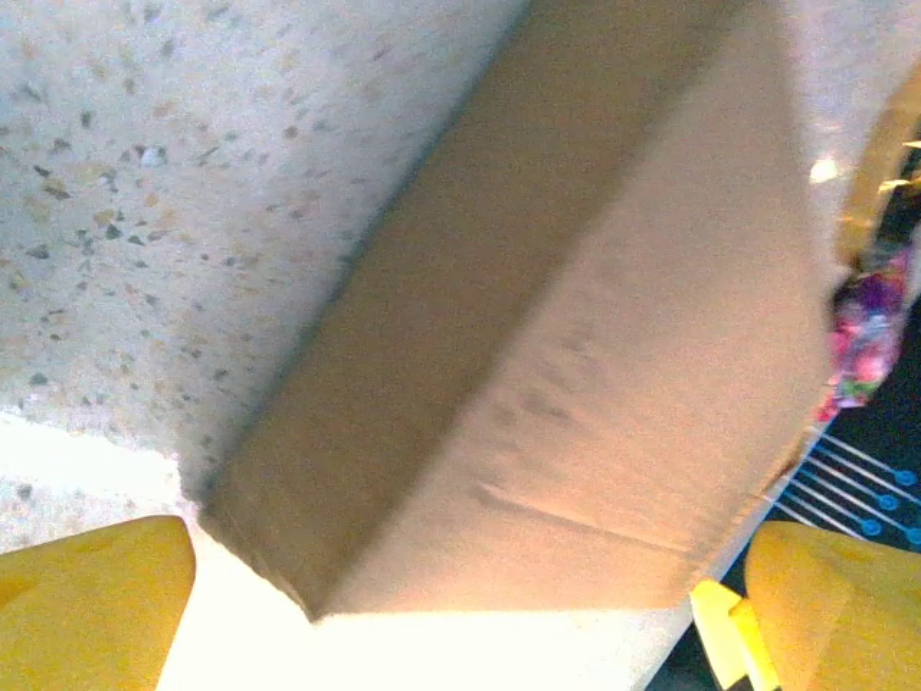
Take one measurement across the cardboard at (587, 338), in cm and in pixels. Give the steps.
Real size: about 15.4 cm
Edges: (416, 611), (778, 37)
Apparent size = sqrt((778 - 416)^2 + (611 - 37)^2) = 679 px
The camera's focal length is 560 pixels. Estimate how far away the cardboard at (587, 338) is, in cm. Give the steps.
Depth = focal length * real size / apparent size = 560 * 15.4 / 679 = 12.7 cm
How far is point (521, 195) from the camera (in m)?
0.121
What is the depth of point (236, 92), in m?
0.106
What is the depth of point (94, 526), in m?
0.127
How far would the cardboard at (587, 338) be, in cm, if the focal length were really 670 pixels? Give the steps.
Depth = focal length * real size / apparent size = 670 * 15.4 / 679 = 15.2 cm
